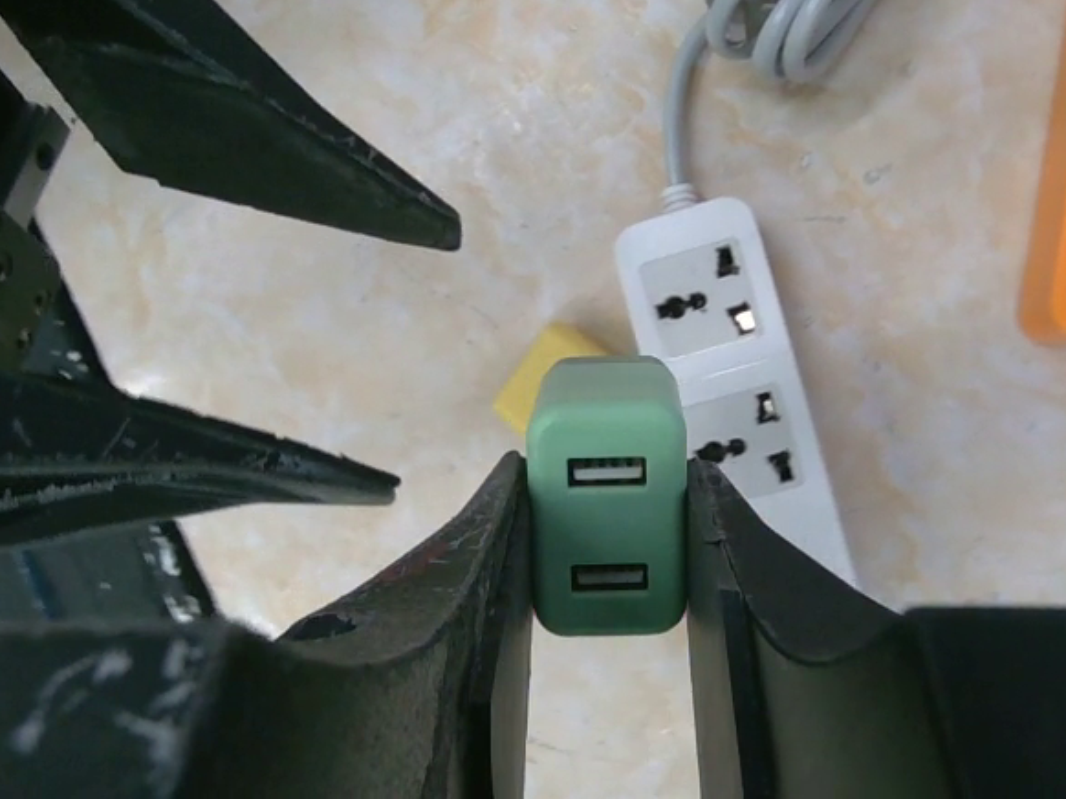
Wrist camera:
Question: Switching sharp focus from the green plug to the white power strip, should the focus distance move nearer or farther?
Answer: Farther

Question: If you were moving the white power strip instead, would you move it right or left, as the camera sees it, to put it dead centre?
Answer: Left

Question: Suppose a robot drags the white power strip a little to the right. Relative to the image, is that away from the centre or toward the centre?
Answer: Away from the centre

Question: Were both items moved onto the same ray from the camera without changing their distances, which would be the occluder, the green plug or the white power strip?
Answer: The green plug

